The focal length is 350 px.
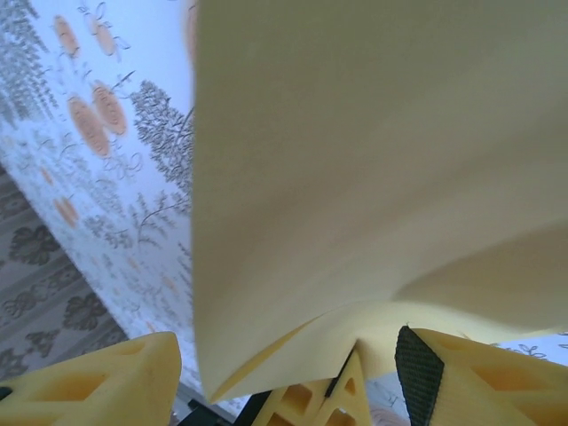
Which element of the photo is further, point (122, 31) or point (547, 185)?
point (122, 31)

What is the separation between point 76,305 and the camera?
599 mm

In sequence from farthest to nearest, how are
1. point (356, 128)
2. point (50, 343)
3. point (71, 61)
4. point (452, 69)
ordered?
point (50, 343)
point (71, 61)
point (356, 128)
point (452, 69)

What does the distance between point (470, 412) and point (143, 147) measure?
18.1 centimetres

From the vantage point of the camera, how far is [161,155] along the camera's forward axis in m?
0.177

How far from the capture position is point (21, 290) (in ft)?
1.788

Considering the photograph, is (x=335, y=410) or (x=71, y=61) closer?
(x=335, y=410)

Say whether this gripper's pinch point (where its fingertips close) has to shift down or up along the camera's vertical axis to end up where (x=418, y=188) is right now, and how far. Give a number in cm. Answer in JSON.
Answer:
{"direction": "up", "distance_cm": 4.2}

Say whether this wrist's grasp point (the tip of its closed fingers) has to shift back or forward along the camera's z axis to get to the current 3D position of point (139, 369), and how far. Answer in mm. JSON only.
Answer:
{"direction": "back", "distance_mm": 25}

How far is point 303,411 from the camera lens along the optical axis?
0.439 feet

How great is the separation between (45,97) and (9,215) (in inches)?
16.32

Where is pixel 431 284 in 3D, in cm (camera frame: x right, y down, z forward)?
(4.5, 2.2, 10.7)

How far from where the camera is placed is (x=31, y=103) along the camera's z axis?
0.262 m

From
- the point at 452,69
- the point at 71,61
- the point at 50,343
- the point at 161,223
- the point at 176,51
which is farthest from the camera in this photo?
the point at 50,343

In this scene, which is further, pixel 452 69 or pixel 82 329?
pixel 82 329

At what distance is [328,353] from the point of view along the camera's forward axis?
12.7 centimetres

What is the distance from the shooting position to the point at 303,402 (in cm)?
13.7

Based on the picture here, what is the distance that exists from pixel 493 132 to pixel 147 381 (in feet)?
0.304

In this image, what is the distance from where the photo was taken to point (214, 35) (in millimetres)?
114

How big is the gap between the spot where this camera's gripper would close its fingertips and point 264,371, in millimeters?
12

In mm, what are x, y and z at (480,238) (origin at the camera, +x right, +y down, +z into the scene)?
(52, 7, 92)

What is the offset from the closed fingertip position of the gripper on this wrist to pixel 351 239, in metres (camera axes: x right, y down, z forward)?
(0.019, -0.027, 0.017)

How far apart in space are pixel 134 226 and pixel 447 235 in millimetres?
229

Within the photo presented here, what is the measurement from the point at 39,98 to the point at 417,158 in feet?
0.882

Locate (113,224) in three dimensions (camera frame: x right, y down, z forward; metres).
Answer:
(-0.147, 0.010, 0.292)

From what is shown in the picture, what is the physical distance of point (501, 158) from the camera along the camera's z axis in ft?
0.260

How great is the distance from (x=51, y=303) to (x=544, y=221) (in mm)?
685
